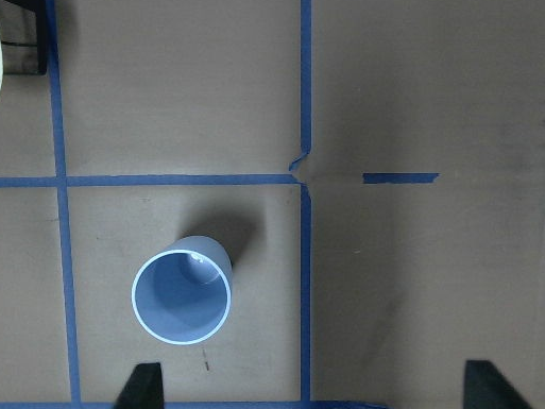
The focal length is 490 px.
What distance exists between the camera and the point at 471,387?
0.461ft

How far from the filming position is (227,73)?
463mm

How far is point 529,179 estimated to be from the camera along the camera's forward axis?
18.73 inches

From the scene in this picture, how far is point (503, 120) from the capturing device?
46.6 centimetres

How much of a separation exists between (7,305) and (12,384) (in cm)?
8.6

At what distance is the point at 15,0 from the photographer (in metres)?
0.412

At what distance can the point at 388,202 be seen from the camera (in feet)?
1.584

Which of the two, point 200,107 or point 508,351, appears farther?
point 508,351

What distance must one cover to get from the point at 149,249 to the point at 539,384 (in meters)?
0.427

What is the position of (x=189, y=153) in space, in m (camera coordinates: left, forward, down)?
(0.081, 0.478, -0.050)

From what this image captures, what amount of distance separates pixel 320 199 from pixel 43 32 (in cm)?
30.5

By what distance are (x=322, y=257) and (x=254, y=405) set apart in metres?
0.175

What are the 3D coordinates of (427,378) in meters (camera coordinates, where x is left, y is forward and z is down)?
(-0.161, 0.515, 0.181)

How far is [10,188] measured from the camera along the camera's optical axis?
1.595 ft

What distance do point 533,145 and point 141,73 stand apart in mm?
383

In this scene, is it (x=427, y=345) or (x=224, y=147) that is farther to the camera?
(x=427, y=345)

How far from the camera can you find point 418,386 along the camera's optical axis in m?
0.517

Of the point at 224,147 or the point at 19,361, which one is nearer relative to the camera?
the point at 224,147

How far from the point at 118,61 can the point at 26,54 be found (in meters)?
0.086

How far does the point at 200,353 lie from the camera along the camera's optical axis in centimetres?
51.6

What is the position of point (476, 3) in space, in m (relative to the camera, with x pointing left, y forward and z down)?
(-0.190, 0.448, -0.187)
